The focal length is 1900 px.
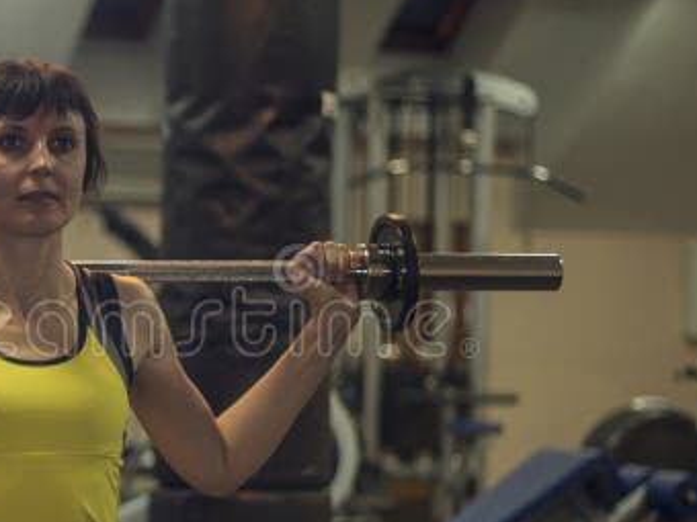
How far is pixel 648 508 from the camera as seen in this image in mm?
6172

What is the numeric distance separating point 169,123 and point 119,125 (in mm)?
5416

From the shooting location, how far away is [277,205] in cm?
330

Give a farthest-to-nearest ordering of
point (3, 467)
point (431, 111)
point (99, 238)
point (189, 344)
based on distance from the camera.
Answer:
point (99, 238) → point (431, 111) → point (189, 344) → point (3, 467)

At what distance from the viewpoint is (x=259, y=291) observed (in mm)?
3244

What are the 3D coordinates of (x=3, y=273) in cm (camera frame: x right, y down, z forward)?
(-33, 1, 182)

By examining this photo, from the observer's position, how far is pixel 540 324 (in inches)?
375

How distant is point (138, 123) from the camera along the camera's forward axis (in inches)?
345

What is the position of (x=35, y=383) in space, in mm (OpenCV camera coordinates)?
(-283, 112, 1710)

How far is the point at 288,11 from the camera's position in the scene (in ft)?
10.8

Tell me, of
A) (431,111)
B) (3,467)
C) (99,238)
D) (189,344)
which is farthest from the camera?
(99,238)

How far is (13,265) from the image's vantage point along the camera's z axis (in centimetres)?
182

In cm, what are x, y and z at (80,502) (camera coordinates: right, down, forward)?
(-24, 22, 170)

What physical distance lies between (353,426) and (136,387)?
17.1 ft

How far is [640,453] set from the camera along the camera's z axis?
26.0ft

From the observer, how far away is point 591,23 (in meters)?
8.73

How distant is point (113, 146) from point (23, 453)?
24.0ft

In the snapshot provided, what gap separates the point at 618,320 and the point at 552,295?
40 cm

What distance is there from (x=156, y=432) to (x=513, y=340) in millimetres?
7657

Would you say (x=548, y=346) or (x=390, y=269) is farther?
(x=548, y=346)

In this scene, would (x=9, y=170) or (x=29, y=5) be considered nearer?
(x=9, y=170)

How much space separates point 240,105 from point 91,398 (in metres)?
1.62
